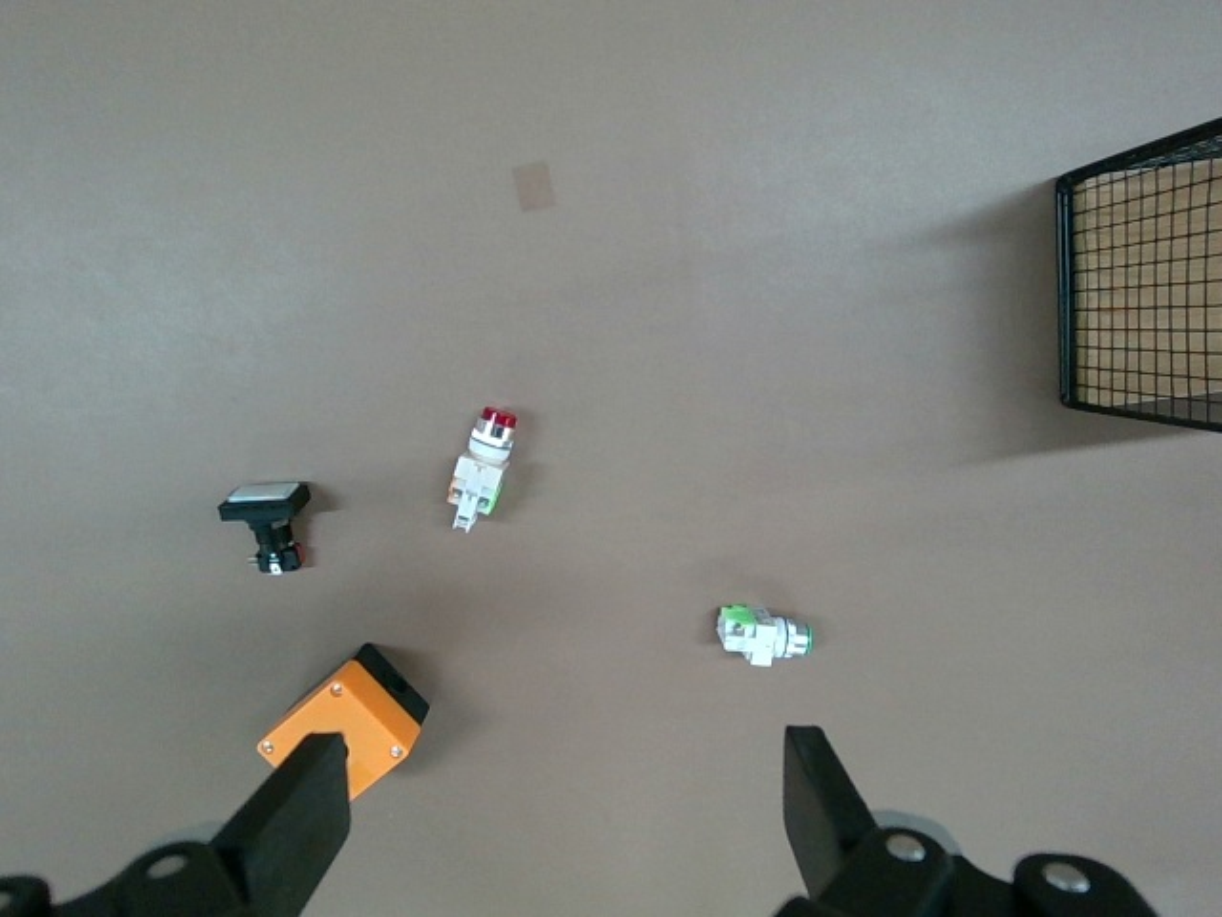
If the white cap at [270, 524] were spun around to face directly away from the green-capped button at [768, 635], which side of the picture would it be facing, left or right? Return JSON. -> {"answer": "left"}
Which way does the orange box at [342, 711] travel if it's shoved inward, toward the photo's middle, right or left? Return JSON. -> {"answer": "right"}
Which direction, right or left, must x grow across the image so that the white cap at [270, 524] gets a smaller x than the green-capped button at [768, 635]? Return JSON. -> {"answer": "right"}
